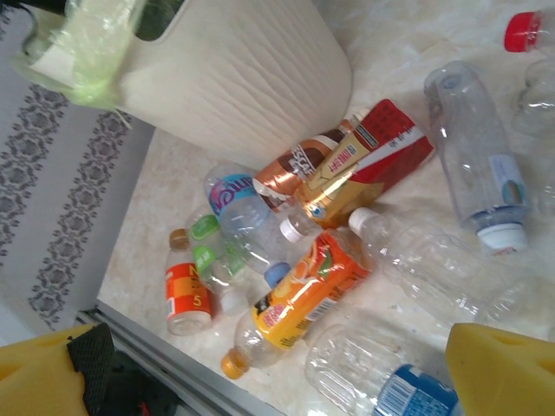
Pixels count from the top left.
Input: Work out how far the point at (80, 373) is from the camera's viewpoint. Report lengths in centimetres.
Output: roughly 8.0 centimetres
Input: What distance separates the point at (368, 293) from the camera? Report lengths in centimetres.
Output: roughly 35.4 centimetres
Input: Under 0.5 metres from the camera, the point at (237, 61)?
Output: yep
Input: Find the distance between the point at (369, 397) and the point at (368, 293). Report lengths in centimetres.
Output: roughly 9.7 centimetres
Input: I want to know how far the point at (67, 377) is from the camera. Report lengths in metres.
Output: roughly 0.076 metres
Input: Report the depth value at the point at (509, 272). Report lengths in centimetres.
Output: roughly 28.3 centimetres
